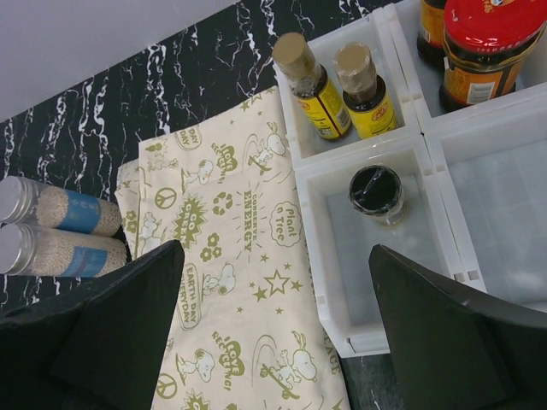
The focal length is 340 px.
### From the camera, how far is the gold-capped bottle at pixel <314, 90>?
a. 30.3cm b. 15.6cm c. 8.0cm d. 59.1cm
a

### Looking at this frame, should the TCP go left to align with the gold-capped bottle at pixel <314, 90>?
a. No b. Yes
a

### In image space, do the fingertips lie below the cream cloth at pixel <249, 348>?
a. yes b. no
b

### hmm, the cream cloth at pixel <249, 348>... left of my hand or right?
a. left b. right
a

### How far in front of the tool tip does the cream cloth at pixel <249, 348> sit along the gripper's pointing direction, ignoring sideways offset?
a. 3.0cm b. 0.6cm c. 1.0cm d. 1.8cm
a

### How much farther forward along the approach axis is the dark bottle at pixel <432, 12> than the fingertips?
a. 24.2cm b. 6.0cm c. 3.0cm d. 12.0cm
a

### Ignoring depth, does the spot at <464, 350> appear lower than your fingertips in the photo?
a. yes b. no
a

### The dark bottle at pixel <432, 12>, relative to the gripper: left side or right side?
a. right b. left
a

